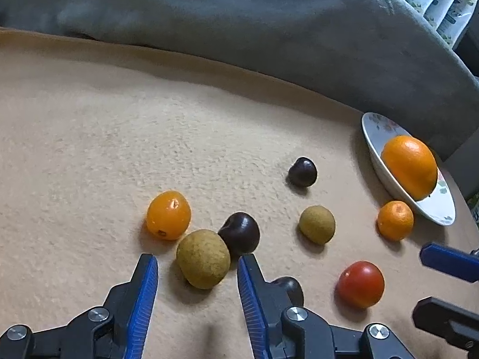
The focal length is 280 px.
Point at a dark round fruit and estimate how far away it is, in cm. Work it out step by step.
Location: (239, 231)
Edge pixels: (230, 216), (252, 252)
Apparent size = sqrt((252 - 230)^2 + (252 - 216)^2) = 42 px
Real size ≈ 2.4 cm
Depth = focal length * real size / apparent size = 280 * 2.4 / 42 = 16.0 cm
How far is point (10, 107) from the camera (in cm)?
17.4
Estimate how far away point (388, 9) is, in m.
0.206
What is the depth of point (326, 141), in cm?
27.1
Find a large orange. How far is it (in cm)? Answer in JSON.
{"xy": [408, 157], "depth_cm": 22.3}
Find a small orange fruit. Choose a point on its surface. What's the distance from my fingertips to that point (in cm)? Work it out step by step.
Where the fingertips would meet: pixel (197, 262), depth ≈ 13.1 cm
Small orange fruit: pixel (169, 210), depth ≈ 14.5 cm
Forward = object depth - fingertip depth = 14.5 - 13.1 = 1.4 cm
Right of the fingertips ≈ -1.5 cm
Down from the fingertips ≈ -2.4 cm
Distance = sqrt(forward^2 + right^2 + down^2) = sqrt(1.4^2 + (-1.5)^2 + (-2.4)^2) = 3.2 cm
